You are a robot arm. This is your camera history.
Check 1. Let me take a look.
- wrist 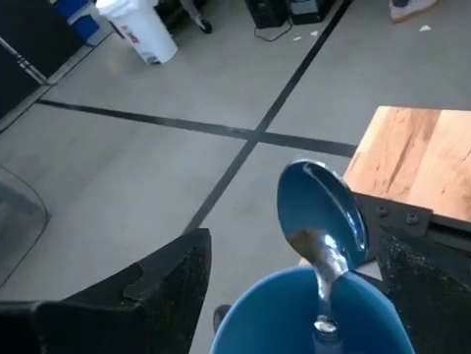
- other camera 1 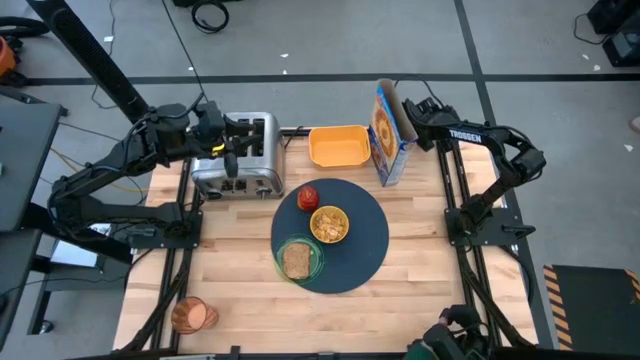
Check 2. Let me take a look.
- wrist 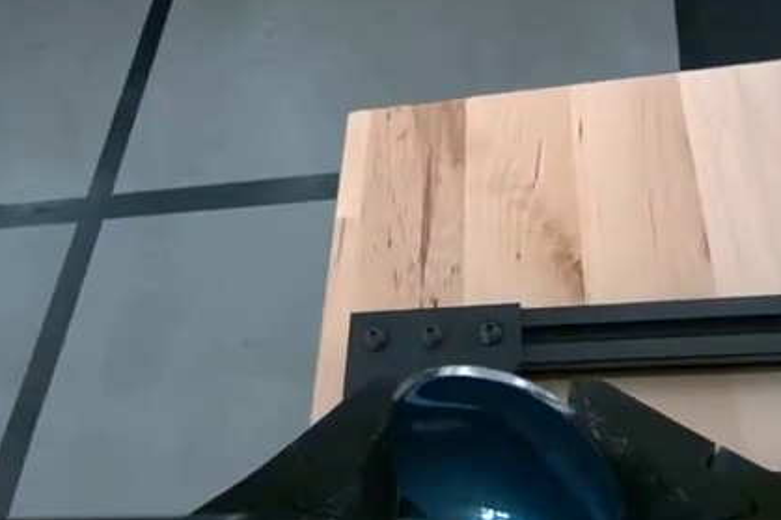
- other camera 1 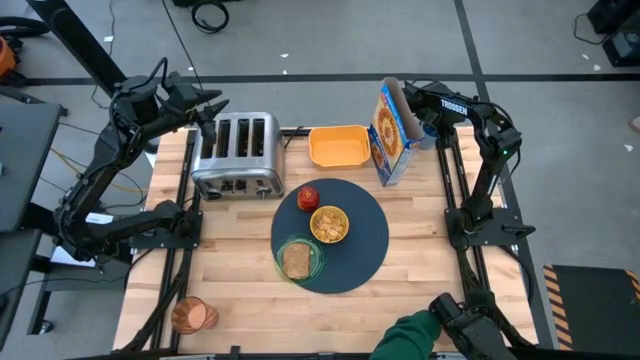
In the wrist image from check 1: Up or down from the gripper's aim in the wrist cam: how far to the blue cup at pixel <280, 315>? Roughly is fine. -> Down by 52 millimeters
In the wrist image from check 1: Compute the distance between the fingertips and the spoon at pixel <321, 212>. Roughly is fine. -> 15 millimeters
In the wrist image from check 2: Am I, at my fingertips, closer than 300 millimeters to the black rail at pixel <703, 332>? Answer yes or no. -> Yes
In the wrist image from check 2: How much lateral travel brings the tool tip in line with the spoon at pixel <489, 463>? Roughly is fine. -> Left by 3 millimeters
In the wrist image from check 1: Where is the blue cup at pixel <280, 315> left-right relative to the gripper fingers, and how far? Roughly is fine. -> Left by 5 millimeters
